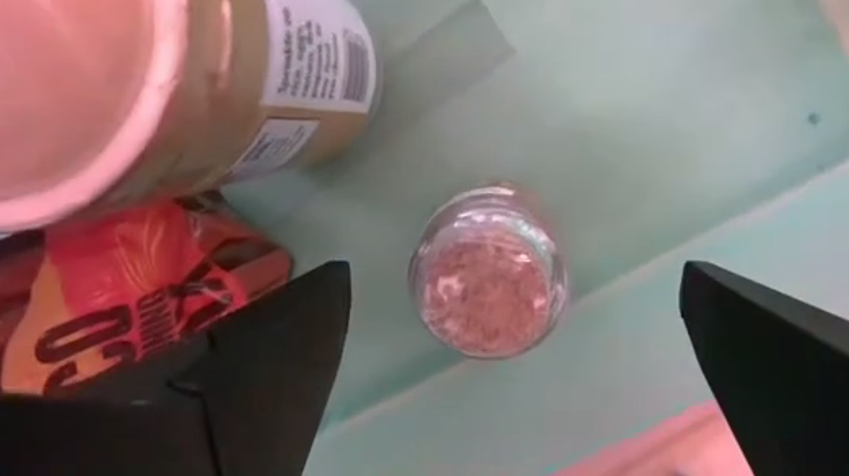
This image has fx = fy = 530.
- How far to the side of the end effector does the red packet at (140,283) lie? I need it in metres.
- About 0.087 metres left, I think.
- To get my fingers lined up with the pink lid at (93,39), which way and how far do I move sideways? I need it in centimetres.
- 5.7 centimetres left, roughly.
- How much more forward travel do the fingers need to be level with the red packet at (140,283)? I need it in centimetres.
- The red packet at (140,283) is 1.0 centimetres ahead.
